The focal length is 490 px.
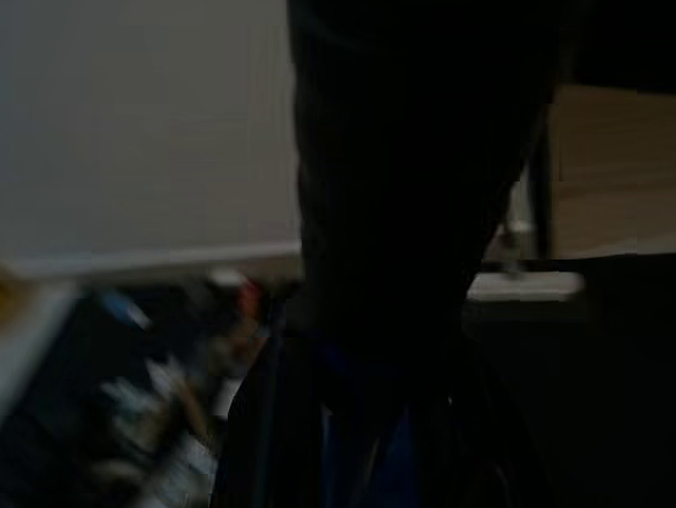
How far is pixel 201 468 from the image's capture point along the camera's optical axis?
0.898 metres

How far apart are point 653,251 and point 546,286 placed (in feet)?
0.812

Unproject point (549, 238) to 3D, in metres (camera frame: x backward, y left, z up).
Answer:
(-0.968, -0.411, 0.032)

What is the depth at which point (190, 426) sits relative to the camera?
974mm

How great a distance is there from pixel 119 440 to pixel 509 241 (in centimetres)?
82.8

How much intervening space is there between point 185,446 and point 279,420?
984mm

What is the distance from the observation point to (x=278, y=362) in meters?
0.079

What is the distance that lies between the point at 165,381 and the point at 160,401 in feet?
0.162

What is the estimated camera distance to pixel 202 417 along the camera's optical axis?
3.096 feet

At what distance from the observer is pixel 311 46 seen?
2.42 inches

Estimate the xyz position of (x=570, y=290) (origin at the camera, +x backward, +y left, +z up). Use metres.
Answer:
(-0.854, -0.397, -0.062)

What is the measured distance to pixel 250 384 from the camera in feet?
0.257

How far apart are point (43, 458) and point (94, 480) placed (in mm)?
104

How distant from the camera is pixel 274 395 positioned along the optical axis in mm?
73

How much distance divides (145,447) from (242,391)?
38.78 inches

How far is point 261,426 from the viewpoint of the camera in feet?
0.227

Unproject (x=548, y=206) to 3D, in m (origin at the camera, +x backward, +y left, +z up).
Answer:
(-0.909, -0.385, 0.088)

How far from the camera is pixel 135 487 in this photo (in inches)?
36.67
